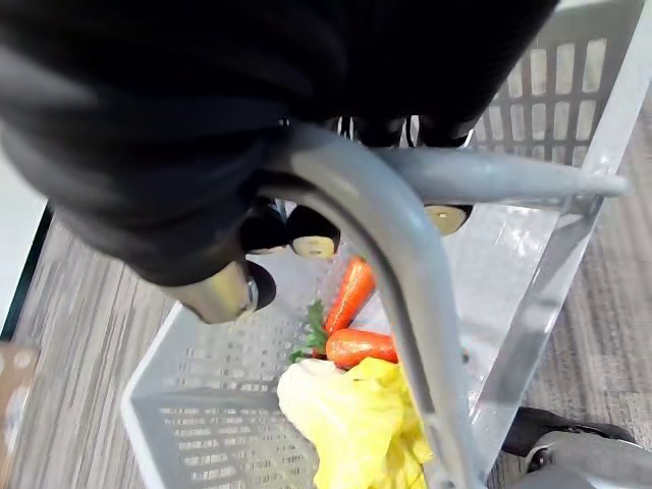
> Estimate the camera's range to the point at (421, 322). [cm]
6.9 centimetres.
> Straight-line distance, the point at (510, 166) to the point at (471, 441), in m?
0.093 metres.
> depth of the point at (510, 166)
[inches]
3.4 inches.
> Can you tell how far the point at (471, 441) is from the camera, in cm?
10.8 centimetres.
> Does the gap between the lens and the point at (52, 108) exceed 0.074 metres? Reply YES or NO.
NO.
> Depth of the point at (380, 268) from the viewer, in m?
0.065 metres.
